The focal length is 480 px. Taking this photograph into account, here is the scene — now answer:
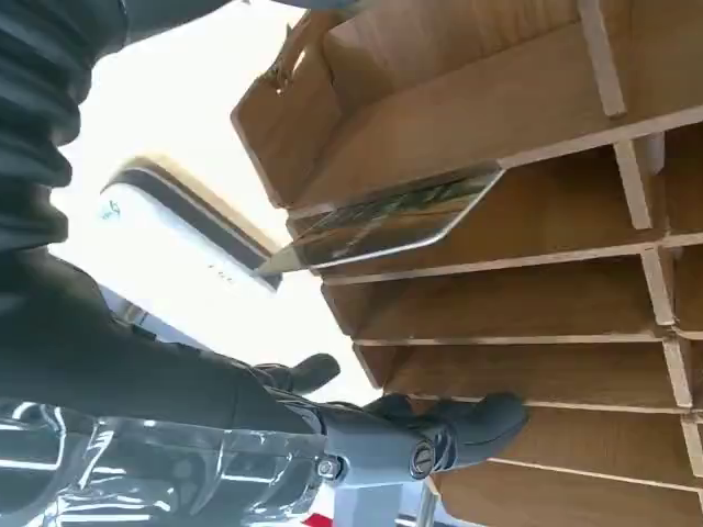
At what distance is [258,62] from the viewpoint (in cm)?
21.6

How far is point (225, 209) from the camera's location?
32.0 cm

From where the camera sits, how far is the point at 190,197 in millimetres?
313

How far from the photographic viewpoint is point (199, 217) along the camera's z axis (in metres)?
0.312

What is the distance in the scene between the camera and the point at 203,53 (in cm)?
22.1
